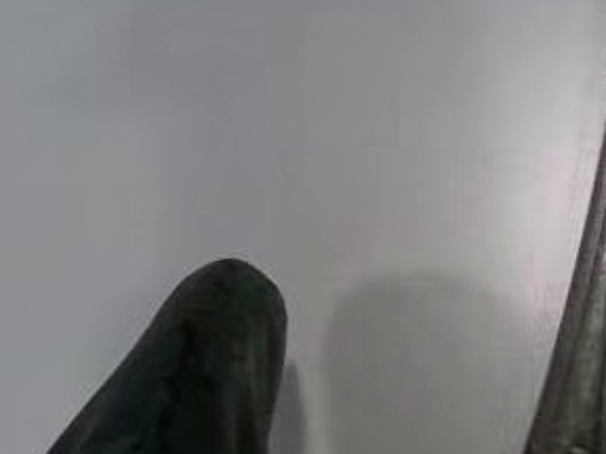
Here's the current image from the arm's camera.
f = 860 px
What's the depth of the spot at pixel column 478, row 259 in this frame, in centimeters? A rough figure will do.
Depth: 11 centimeters.

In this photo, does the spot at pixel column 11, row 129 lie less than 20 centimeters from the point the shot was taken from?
yep

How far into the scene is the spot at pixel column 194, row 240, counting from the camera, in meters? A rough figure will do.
The spot at pixel column 194, row 240 sits about 0.12 meters away.

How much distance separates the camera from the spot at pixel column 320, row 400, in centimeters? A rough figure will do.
Maybe 11 centimeters.

